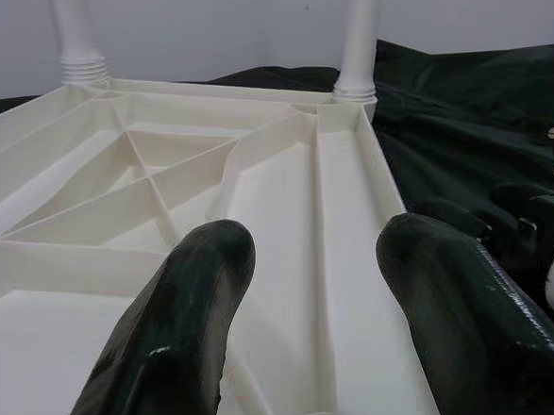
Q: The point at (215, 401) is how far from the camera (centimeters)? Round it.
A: About 7 centimeters from the camera.
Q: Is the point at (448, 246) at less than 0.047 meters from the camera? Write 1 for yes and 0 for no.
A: 0
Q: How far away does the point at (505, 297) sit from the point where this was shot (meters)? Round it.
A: About 0.06 meters from the camera.
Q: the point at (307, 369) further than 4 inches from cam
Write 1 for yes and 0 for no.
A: 1
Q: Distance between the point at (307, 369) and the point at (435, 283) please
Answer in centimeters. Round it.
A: Looks like 9 centimeters.
